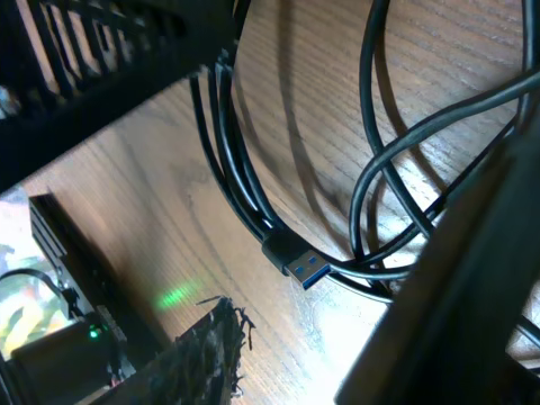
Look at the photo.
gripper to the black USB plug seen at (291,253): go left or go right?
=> left
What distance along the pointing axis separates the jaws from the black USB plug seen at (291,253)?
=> 1.8 inches
